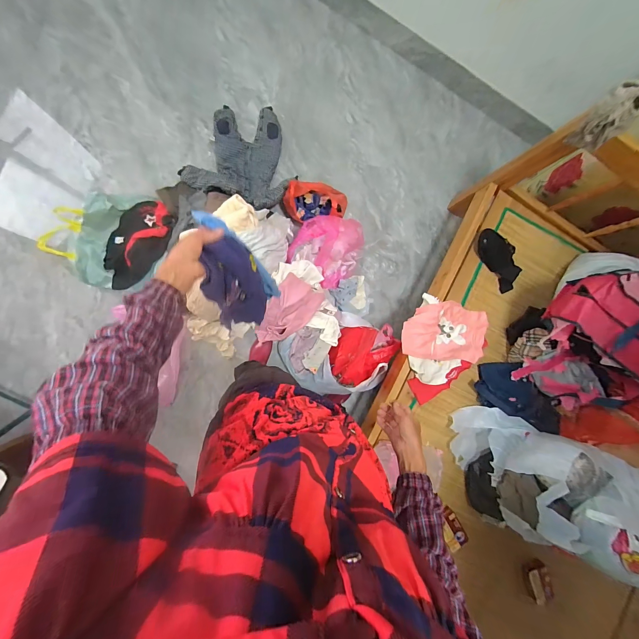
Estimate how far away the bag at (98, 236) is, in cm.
109.2
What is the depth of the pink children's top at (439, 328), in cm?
107.7
